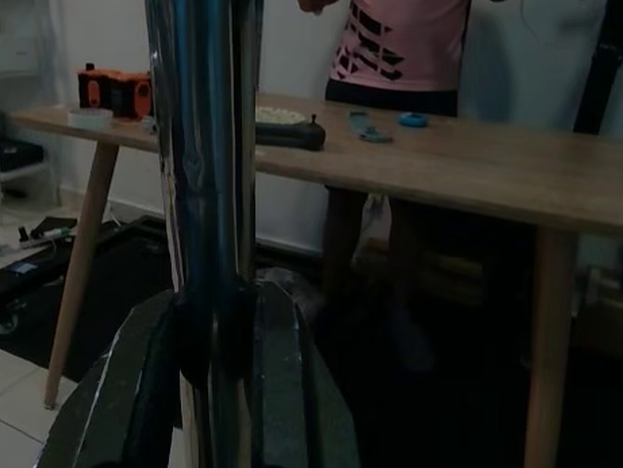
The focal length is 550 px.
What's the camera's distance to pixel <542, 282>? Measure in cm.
81.7
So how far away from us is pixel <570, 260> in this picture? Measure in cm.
80.1
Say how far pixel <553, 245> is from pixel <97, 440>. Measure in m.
0.820
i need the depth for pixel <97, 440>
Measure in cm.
6.6
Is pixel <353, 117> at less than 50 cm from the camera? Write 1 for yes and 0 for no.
0
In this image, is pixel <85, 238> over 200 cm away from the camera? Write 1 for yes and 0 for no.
0
